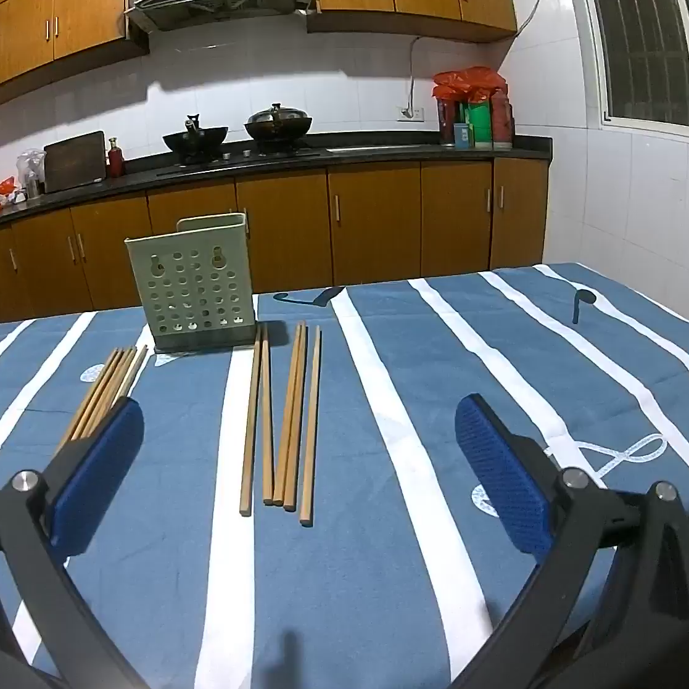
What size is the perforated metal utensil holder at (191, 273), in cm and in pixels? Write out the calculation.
Actual size ≈ 15.7 cm
Edge pixels: (184, 219), (199, 348)
Size in the image = √((199 − 184)² + (348 − 219)²) = 130 px
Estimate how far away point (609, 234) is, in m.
1.237
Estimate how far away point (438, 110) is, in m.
1.926
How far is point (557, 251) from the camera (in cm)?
163.7
